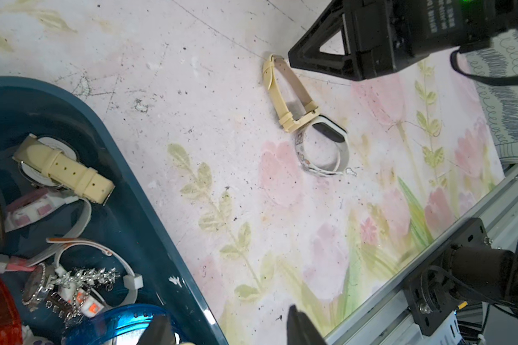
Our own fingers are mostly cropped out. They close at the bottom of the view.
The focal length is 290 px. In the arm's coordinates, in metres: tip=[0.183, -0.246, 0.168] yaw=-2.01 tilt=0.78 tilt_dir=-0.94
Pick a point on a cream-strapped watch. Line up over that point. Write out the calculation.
Cream-strapped watch: pixel (289, 97)
Going straight down, the gripper lands at: (150, 272)
Offset right in the image ≈ 0.144 m
Offset up in the image ≈ 0.165 m
Image right, in the arm's axes = (cos(yaw), sin(yaw)) = (cos(-2.01), sin(-2.01)) = (-0.425, -0.905)
Image up, in the arm's axes = (-sin(yaw), cos(yaw)) = (0.905, -0.425)
Move = offset right × image right + offset up × image up = 0.144 × (-0.425, -0.905) + 0.165 × (0.905, -0.425) = (0.088, -0.200) m
Target = tip + move = (0.183, -0.246) + (0.088, -0.200) = (0.271, -0.446) m
Distance to move = √(0.088² + (-0.200)²) = 0.219 m
Lined up before the move (within 0.02 m)? 0.219 ≥ 0.02, so no
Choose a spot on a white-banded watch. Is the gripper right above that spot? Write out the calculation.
White-banded watch: pixel (322, 146)
Going straight down, the gripper lands at: (150, 272)
Offset right in the image ≈ 0.193 m
Offset up in the image ≈ 0.119 m
Image right, in the arm's axes = (cos(yaw), sin(yaw)) = (cos(-2.01), sin(-2.01)) = (-0.425, -0.905)
Image up, in the arm's axes = (-sin(yaw), cos(yaw)) = (0.905, -0.425)
Move = offset right × image right + offset up × image up = 0.193 × (-0.425, -0.905) + 0.119 × (0.905, -0.425) = (0.026, -0.225) m
Target = tip + move = (0.183, -0.246) + (0.026, -0.225) = (0.209, -0.471) m
Distance to move = √(0.026² + (-0.225)²) = 0.226 m
Lined up (within 0.02 m)? 0.226 ≥ 0.02, so no
